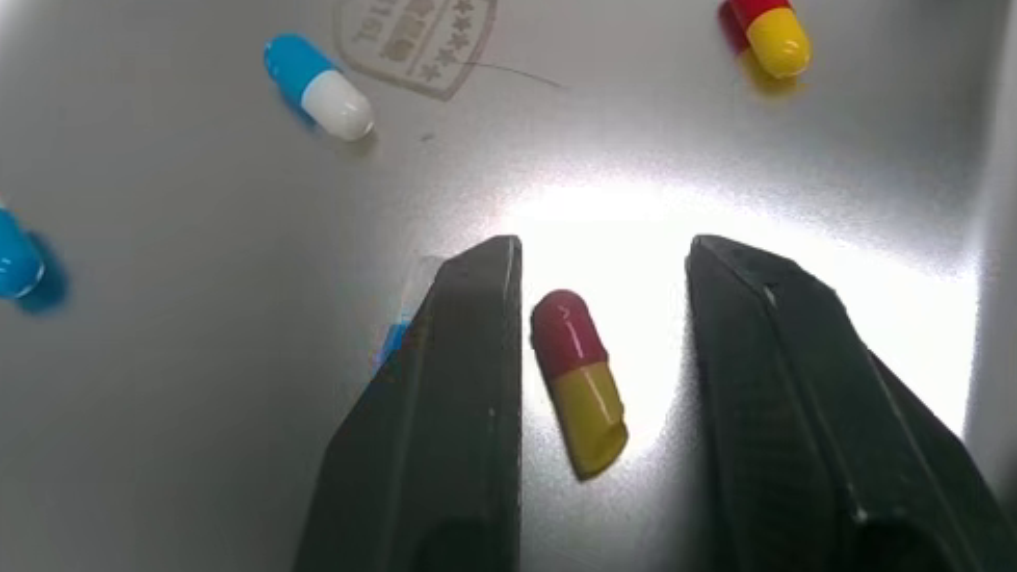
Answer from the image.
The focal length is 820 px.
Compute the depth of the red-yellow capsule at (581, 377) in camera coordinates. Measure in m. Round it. About 0.09 m
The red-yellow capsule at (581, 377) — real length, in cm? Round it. About 2 cm
